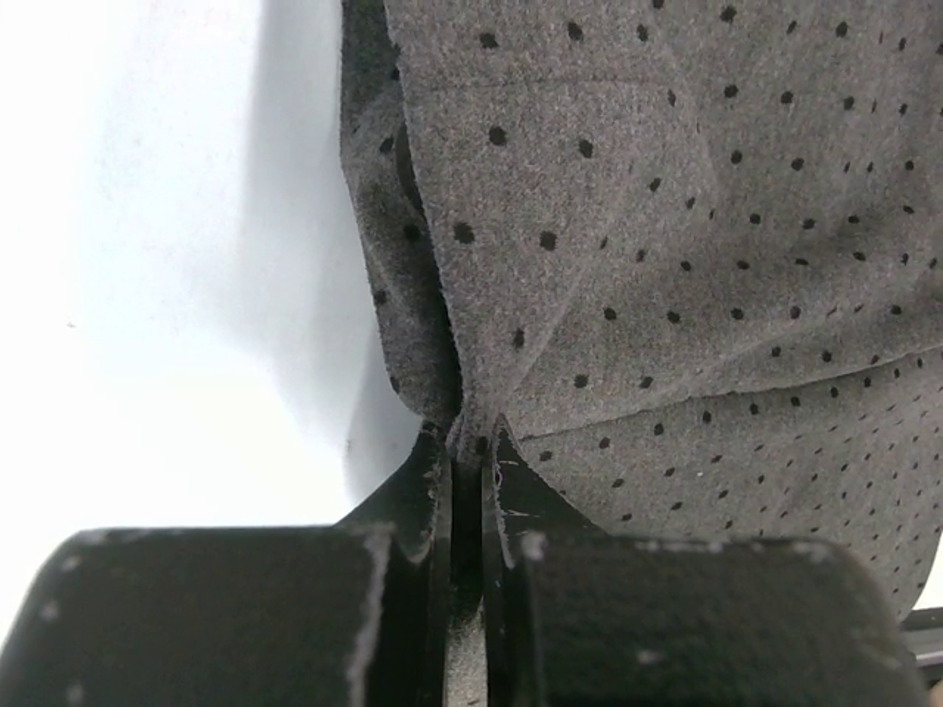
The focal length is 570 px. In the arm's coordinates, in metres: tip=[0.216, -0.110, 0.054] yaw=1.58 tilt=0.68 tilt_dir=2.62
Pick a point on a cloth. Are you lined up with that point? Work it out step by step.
Cloth: pixel (662, 265)
Spot straight below the gripper: (415, 367)
Error right in the image ≈ 0.069 m
Error up in the image ≈ 0.033 m
Image right, in the arm's axes = (cos(yaw), sin(yaw)) = (cos(1.58), sin(1.58)) = (-0.009, 1.000)
Image up, in the arm's axes = (-sin(yaw), cos(yaw)) = (-1.000, -0.009)
Move = error right · image right + error up · image up = 0.069 · (-0.009, 1.000) + 0.033 · (-1.000, -0.009) = (-0.034, 0.069) m
Goal = tip + move = (0.216, -0.110) + (-0.034, 0.069) = (0.182, -0.041) m
Distance to move = √((-0.034)² + 0.069²) = 0.077 m
Lined up (within 0.02 m)? 0.077 ≥ 0.02, so no
